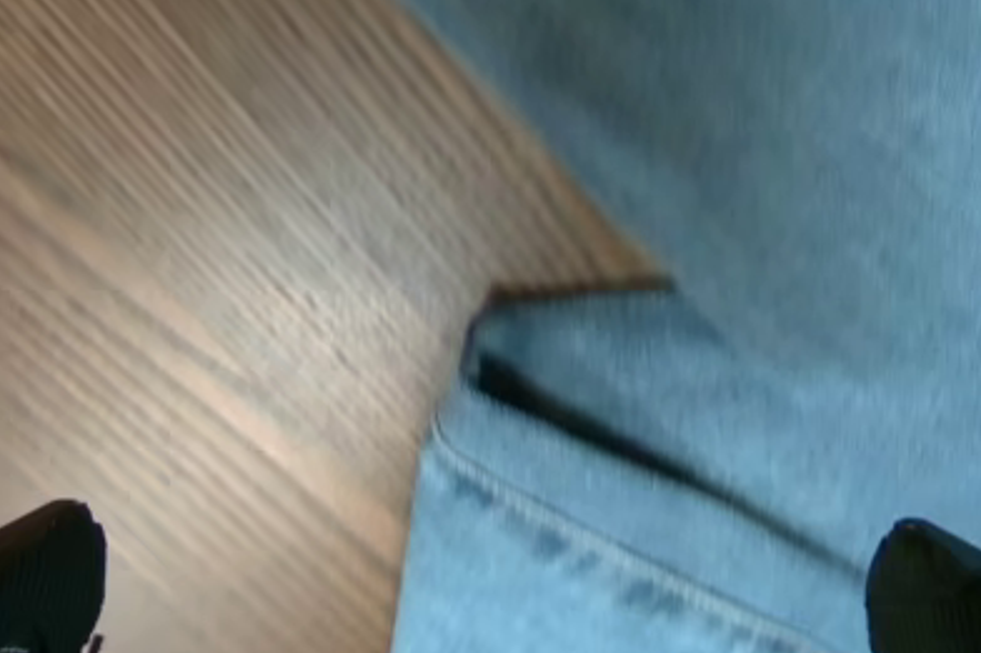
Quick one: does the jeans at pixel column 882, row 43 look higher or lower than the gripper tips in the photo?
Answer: higher
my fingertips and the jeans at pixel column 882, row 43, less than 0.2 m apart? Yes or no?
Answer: yes
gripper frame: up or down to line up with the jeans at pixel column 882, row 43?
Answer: up
